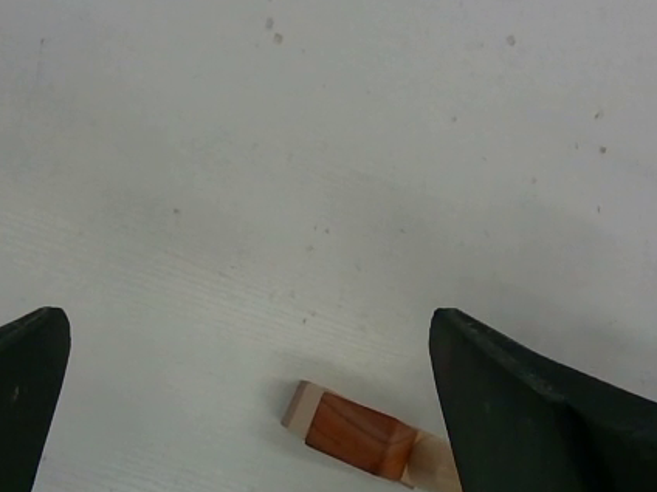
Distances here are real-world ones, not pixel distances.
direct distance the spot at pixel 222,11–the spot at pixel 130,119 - 9 centimeters
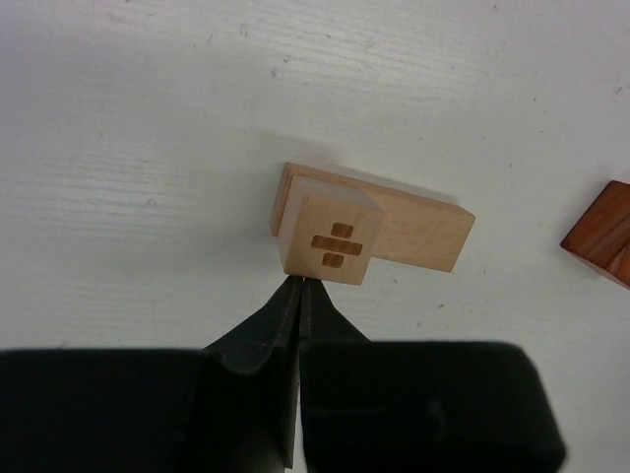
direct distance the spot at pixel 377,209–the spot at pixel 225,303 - 9 centimeters
